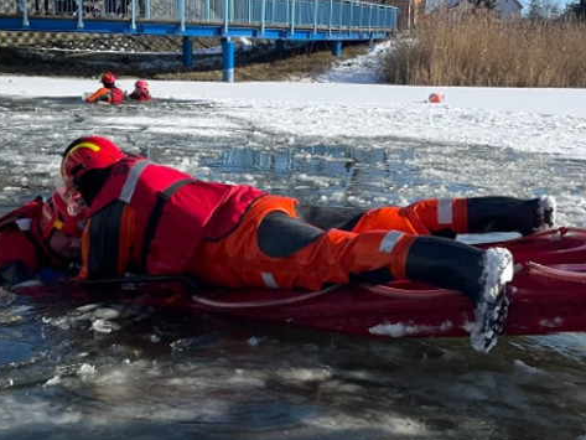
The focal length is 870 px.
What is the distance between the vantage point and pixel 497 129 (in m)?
11.0

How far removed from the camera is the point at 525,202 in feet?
11.9

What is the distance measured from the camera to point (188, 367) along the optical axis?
130 inches

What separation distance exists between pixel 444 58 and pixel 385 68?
7.14 feet

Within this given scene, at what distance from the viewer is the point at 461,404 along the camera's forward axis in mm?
2996

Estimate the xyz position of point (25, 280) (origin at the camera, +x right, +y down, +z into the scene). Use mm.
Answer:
(-1247, 280, 4086)

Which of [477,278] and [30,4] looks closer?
[477,278]

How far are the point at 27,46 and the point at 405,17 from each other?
18.2 meters

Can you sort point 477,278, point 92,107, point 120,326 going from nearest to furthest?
point 477,278
point 120,326
point 92,107

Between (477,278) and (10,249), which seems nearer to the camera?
(477,278)

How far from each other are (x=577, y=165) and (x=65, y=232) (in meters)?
5.59

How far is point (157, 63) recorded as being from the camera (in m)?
23.9

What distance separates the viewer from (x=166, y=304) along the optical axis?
151 inches

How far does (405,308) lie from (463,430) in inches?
22.4

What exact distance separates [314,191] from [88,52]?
1891 cm

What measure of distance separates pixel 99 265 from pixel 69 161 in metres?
0.47

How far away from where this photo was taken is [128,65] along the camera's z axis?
23.6 meters

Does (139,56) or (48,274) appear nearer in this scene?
(48,274)

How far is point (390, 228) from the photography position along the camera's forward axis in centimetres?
379

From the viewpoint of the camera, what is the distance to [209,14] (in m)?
20.2

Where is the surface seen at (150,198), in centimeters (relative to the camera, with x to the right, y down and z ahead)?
(-59, -9, 358)

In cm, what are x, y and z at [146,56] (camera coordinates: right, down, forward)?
(-415, -466, 2460)

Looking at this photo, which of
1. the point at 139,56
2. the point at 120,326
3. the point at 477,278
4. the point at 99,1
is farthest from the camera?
the point at 139,56
